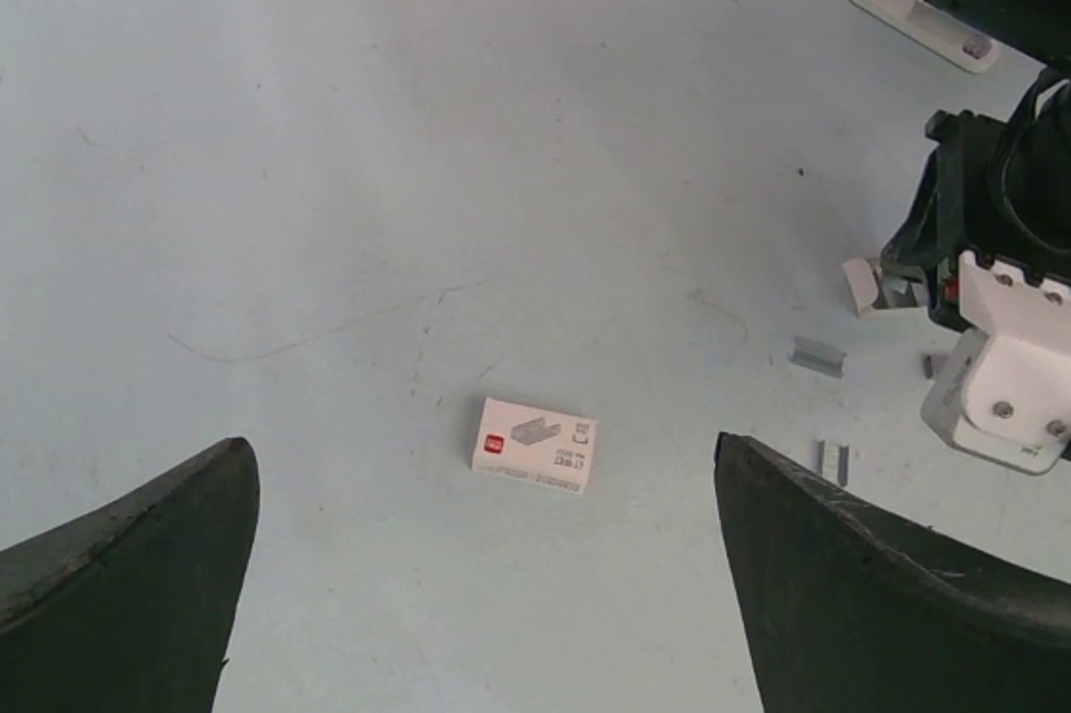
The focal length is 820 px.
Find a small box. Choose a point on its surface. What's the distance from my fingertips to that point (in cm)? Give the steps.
Where the fingertips would meet: pixel (485, 452), depth ≈ 14.9 cm
Small box: pixel (538, 446), depth ≈ 38.4 cm
Ahead = object depth − fingertip depth = 38.4 − 14.9 = 23.5 cm
Right of the fingertips ≈ 2.2 cm
Down from the fingertips ≈ 2.5 cm
Distance = √(ahead² + right² + down²) = √(23.5² + 2.2² + 2.5²) = 23.7 cm
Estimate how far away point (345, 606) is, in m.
0.362
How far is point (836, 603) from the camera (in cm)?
9.7
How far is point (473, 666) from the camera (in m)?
0.355
